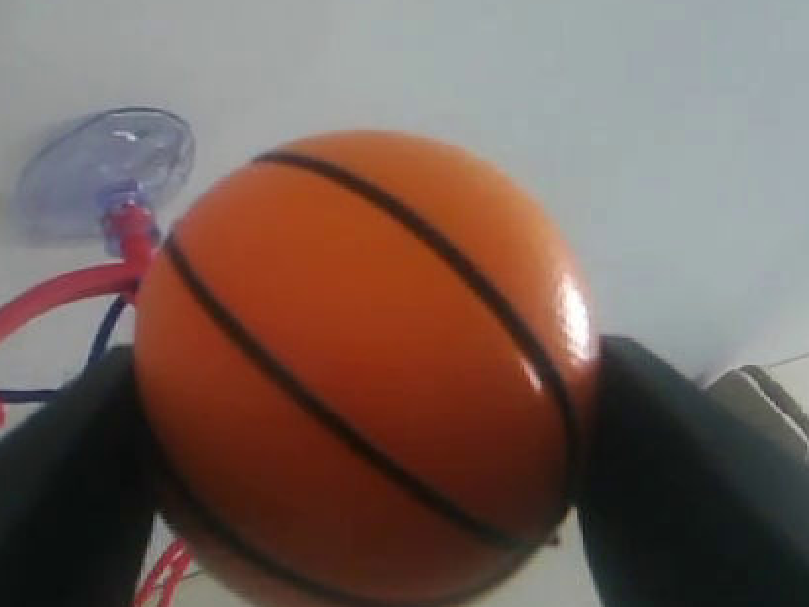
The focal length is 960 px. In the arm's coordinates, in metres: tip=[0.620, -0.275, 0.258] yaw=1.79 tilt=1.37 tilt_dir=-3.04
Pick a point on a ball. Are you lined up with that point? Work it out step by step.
Ball: at (368, 376)
Where the gripper would land if lowered straight down: (380, 453)
Gap right in the image ≈ -0.012 m
Gap up in the image ≈ -0.010 m (measured parallel to the ground, though from here the point appears above the landing spot)
Image right, in the arm's axes = (cos(yaw), sin(yaw)) = (cos(1.79), sin(1.79)) = (-0.217, 0.976)
Image up, in the arm's axes = (-sin(yaw), cos(yaw)) = (-0.976, -0.217)
Move = gap right * image right + gap up * image up = -0.012 * (-0.217, 0.976) + (-0.010) * (-0.976, -0.217) = (0.012, -0.010) m
Goal = tip + move = (0.620, -0.275) + (0.012, -0.010) = (0.632, -0.285) m
Length of the move = sqrt(0.012^2 + (-0.010)^2) = 0.016 m
Lined up (within 0.02 m)? 0.016 < 0.02, so yes
